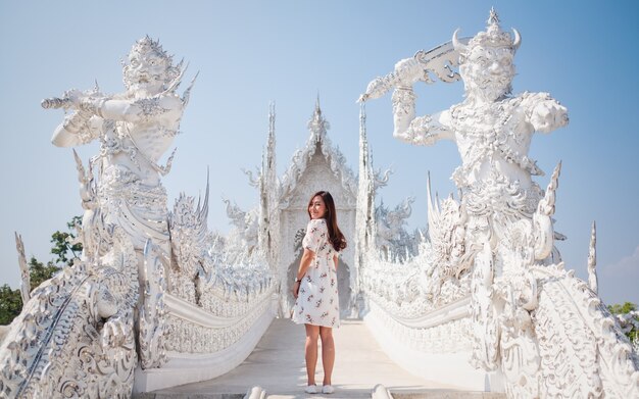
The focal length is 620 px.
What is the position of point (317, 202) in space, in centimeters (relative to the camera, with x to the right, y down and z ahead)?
(-1, 2, 390)

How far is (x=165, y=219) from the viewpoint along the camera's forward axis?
4148 millimetres

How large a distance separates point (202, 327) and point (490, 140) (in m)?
2.63

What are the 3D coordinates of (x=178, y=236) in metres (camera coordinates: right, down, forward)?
(-0.95, 0.25, 4.15)

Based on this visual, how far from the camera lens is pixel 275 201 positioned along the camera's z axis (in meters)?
15.0

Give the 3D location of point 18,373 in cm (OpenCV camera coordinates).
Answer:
(-119, 69, 244)

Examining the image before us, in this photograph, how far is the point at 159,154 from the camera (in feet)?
14.7

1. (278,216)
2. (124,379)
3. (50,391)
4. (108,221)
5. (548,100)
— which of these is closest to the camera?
(50,391)

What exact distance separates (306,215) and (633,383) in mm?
14008

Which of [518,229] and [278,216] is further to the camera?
[278,216]

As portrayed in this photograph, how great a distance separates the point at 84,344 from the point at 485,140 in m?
3.12

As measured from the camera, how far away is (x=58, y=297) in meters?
2.82

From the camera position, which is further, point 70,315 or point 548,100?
point 548,100

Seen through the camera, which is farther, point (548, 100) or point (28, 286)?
point (548, 100)

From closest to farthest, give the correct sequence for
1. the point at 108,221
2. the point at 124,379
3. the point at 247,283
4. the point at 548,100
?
the point at 124,379 → the point at 108,221 → the point at 548,100 → the point at 247,283

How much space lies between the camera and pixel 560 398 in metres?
2.54

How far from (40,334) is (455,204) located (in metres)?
2.89

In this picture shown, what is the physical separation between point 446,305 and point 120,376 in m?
2.34

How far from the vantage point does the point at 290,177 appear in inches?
625

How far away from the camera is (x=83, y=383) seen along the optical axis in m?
2.77

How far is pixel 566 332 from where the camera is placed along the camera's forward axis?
2.57m

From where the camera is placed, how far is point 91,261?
3133 millimetres

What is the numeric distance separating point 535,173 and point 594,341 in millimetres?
2339
